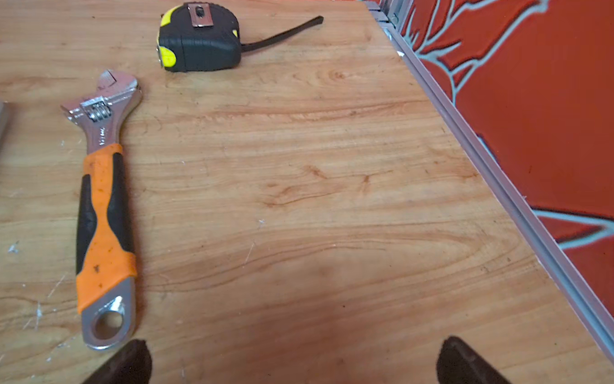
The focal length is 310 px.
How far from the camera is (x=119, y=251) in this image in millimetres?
164

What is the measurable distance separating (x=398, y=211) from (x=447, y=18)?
28.8 centimetres

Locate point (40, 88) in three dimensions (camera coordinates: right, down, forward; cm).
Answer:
(-22.3, -8.1, 24.4)

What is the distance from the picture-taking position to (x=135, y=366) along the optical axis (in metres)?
0.088

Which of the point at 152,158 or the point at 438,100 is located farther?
the point at 438,100

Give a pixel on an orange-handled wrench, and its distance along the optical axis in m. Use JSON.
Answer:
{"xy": [103, 216], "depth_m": 0.174}

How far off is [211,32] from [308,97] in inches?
3.99

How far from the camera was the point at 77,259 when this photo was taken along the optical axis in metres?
0.162

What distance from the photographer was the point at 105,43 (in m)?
0.290

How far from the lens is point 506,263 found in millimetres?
217

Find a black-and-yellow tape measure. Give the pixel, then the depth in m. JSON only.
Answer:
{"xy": [198, 40], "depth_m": 0.259}

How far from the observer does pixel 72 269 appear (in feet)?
0.556

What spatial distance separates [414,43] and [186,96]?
1.121ft

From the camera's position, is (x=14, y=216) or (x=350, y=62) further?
(x=350, y=62)

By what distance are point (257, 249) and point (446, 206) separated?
0.147 m

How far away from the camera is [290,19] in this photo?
0.370m

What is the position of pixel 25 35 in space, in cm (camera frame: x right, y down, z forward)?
(-27.4, -14.2, 28.2)

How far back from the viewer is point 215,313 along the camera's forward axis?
16.9 cm

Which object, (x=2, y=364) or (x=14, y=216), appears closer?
(x=2, y=364)
